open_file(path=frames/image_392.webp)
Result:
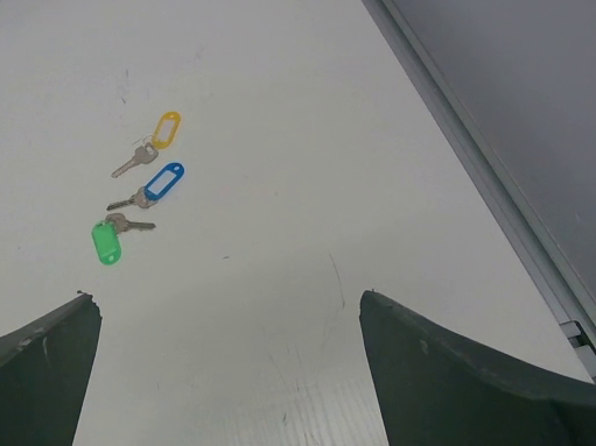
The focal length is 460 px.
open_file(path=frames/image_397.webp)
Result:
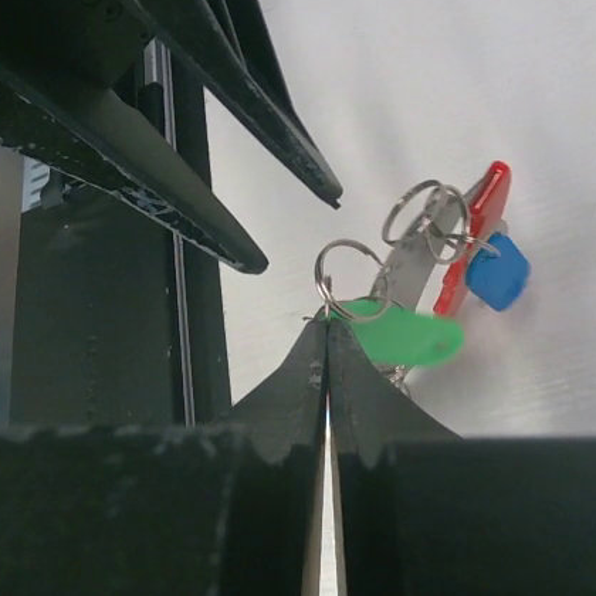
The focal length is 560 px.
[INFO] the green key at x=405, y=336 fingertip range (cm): 2.2
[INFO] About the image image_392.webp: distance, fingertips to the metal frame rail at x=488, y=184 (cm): 34.9
